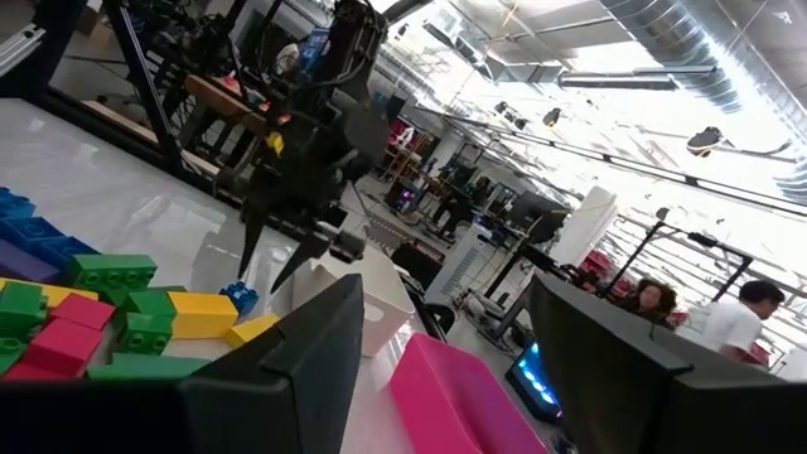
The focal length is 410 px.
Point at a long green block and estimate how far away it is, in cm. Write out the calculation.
Position in the image: (98, 273)
Opposite edges: (110, 255), (110, 289)
Span in pixels = 289 - 255 = 34 px
Real span ≈ 2.8 cm
Depth = focal length · real span / span in pixels = 410 · 2.8 / 34 = 33.8 cm
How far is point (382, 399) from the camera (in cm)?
46.3
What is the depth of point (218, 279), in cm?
47.8
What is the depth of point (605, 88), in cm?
418.1
